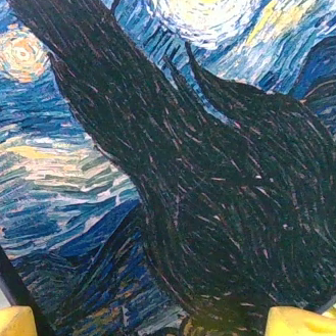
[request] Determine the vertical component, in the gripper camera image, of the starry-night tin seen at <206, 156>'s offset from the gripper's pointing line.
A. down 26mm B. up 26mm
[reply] B.
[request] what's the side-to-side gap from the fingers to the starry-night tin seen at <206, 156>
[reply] Right 15mm
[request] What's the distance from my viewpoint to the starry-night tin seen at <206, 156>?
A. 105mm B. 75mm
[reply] A.
